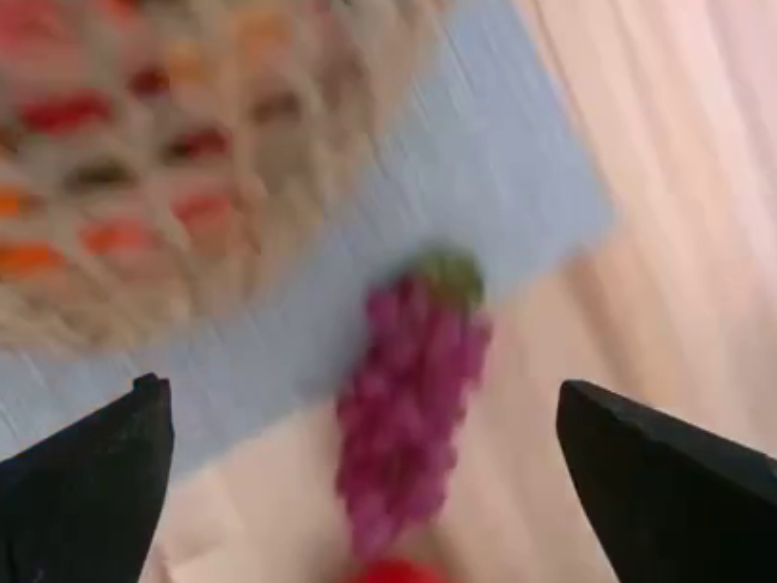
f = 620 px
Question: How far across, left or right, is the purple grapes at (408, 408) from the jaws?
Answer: Maybe 3.0cm to the right.

